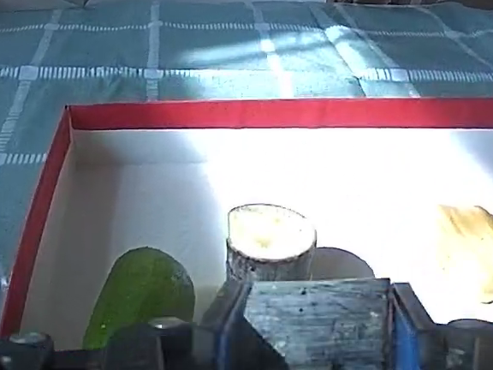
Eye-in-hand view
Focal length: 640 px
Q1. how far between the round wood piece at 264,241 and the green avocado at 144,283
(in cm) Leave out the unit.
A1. 4.9

